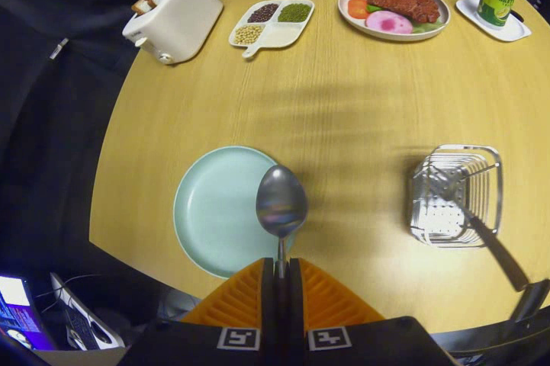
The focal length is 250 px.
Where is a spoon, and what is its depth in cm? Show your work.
Position in the image: (280, 201)
Edges: (262, 227), (307, 211)
Apparent size = sqrt((307 - 262)^2 + (227 - 211)^2) = 48 px
Physical size ≈ 3.0 cm
Distance from the camera = focal length * physical size / apparent size = 250 * 3.0 / 48 = 15.6 cm
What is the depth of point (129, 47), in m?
0.78
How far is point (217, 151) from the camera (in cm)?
34.9
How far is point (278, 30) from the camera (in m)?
0.40
